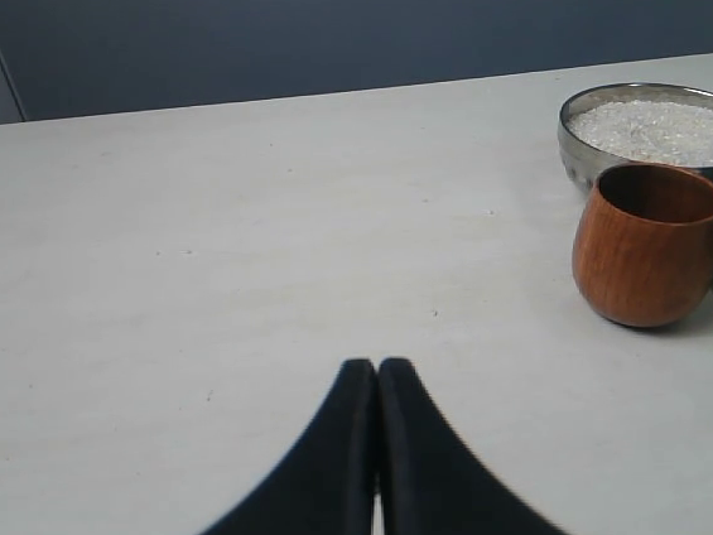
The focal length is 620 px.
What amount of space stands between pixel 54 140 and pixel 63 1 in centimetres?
31.5

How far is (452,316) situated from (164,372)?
0.551 ft

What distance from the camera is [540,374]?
0.34 meters

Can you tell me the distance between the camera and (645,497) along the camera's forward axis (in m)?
0.28

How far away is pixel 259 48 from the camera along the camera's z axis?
0.86 m

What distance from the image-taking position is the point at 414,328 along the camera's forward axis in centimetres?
36.8

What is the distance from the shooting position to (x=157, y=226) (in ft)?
1.53

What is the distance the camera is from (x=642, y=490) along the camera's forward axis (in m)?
0.28

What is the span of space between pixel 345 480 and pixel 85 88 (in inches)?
36.28

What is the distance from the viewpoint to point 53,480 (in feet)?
0.99

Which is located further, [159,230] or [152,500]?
[159,230]

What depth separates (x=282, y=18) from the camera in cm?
83.5

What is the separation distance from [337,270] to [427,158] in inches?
6.69

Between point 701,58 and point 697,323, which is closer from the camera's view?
point 697,323

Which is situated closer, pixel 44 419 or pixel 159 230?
pixel 44 419

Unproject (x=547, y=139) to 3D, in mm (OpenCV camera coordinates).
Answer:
(171, -115, 552)

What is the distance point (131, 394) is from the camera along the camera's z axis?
13.34 inches

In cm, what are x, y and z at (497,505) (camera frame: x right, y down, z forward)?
(1.6, 2.7, 7.1)

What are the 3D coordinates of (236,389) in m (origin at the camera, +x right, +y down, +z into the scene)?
(-0.064, 0.065, 0.338)

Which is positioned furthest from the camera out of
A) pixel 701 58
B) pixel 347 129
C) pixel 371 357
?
pixel 701 58

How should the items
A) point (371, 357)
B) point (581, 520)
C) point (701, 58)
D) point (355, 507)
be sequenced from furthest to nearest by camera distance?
1. point (701, 58)
2. point (371, 357)
3. point (581, 520)
4. point (355, 507)

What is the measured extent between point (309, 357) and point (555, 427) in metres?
0.14

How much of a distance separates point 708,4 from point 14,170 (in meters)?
0.94
